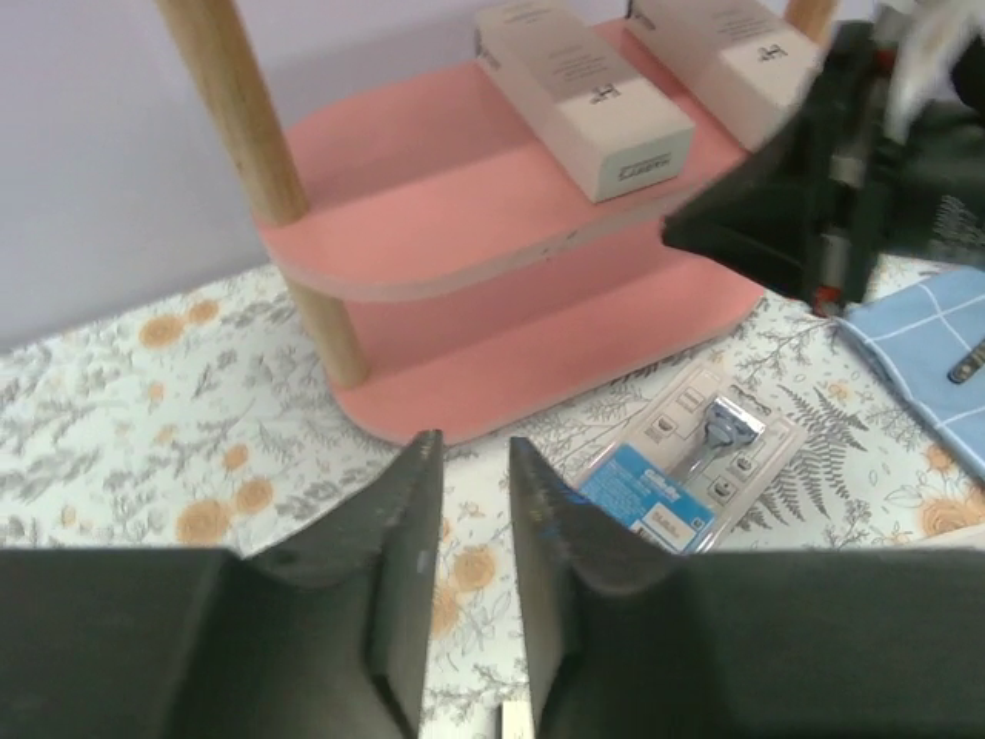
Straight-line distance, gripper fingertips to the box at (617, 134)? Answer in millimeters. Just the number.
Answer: 225
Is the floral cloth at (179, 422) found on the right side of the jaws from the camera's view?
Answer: no
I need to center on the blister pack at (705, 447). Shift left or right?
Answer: right
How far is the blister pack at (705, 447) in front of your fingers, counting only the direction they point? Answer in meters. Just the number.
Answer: 0.165
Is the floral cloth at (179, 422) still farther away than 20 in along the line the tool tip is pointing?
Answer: no
